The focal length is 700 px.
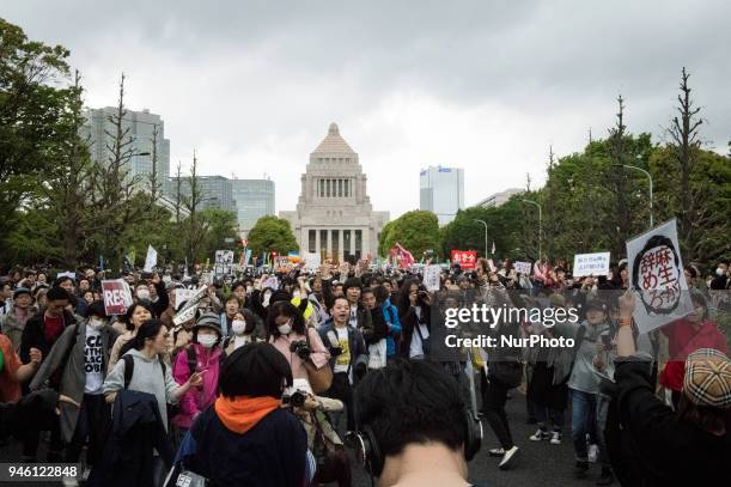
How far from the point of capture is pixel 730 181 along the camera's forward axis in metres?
40.8

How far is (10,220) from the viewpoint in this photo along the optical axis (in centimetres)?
2552

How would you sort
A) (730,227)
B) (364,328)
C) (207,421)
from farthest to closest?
(730,227) → (364,328) → (207,421)

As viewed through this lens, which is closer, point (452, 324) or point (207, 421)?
point (207, 421)

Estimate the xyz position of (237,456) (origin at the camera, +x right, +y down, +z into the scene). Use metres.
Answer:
(-0.58, 0.96, 3.15)

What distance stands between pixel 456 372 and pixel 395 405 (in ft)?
24.1

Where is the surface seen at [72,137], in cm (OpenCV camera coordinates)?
(-1071, -389, 2545)

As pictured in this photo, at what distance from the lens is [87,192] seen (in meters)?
21.0

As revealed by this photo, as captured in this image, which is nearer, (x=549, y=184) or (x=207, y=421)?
(x=207, y=421)

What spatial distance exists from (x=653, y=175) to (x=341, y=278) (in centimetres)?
2931

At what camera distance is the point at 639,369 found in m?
2.77

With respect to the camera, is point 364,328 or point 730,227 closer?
point 364,328

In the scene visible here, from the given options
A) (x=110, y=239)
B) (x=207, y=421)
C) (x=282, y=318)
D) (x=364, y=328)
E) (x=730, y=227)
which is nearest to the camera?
(x=207, y=421)

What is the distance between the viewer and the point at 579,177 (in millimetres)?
50080

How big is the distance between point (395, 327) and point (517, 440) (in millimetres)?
2043

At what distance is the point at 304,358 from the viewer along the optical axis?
5858mm

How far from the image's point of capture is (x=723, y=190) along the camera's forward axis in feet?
128

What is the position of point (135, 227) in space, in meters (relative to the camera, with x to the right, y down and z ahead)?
(-8.25, -0.56, 25.02)

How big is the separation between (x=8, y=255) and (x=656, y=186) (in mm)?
35184

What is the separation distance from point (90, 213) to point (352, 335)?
16.5 m

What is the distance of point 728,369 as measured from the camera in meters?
2.47

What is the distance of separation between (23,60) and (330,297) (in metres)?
22.0

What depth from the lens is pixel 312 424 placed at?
4.90m
